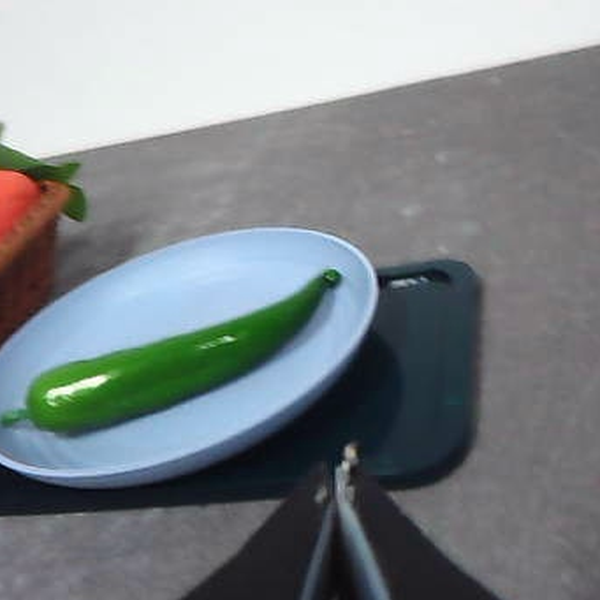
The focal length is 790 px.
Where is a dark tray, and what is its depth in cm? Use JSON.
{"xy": [402, 400], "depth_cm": 33.5}
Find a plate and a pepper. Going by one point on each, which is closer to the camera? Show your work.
Plate: at (199, 282), depth ≈ 44.7 cm
Pepper: at (120, 386), depth ≈ 35.0 cm
Depths: 35.0 < 44.7
Closer to the camera: pepper
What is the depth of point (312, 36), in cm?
70.8
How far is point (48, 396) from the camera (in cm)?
35.0
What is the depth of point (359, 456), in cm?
31.1
